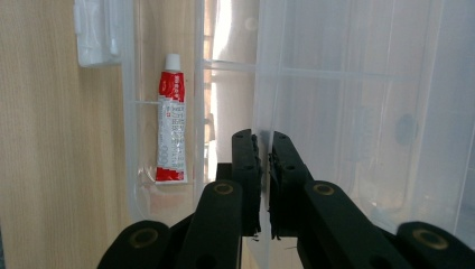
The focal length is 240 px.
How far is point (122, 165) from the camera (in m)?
0.245
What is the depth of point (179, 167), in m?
0.233
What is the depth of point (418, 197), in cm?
31.0
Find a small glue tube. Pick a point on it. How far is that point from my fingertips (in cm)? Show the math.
Where the fingertips would meet: at (256, 153), depth ≈ 11.2 cm
Small glue tube: at (171, 126), depth ≈ 22.3 cm
Forward = object depth − fingertip depth = 22.3 − 11.2 = 11.1 cm
Right of the fingertips ≈ -6.8 cm
Down from the fingertips ≈ -1.7 cm
Total distance = √(forward² + right² + down²) = √(11.1² + (-6.8)² + (-1.7)²) = 13.1 cm
